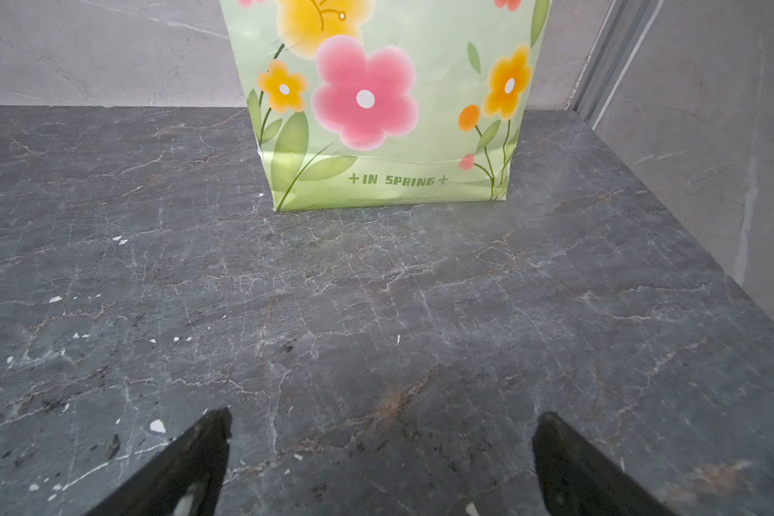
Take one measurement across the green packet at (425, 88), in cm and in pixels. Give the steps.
Real span ≈ 19.5 cm
Endpoints: (243, 88), (528, 88)
Apparent span = 528 - 243 = 285 px
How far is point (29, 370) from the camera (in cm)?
17.7
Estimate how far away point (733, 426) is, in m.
0.170
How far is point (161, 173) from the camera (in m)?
0.296
